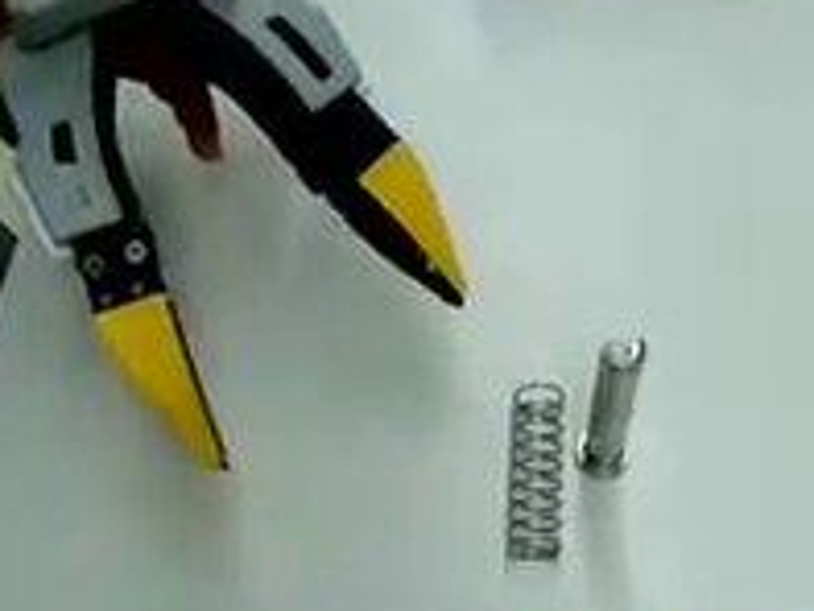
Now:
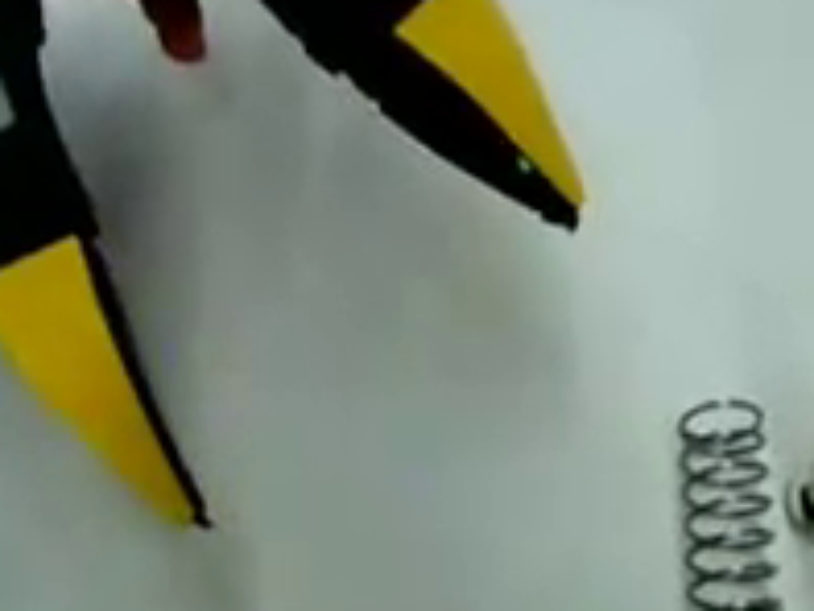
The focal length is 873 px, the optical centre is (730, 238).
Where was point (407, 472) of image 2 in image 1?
[349, 421]
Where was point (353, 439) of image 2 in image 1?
[316, 399]
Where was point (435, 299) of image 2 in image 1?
[372, 315]
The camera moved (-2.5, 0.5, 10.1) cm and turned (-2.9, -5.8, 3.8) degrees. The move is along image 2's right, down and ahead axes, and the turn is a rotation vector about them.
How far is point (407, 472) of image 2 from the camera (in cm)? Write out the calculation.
Match in image 1: (349, 421)
Lens distortion: too large to triangulate
Depth by eye ≈ 15.1 cm
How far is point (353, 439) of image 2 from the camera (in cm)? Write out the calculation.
Match in image 1: (316, 399)
Lens distortion: too large to triangulate
Depth by eye ≈ 15.4 cm
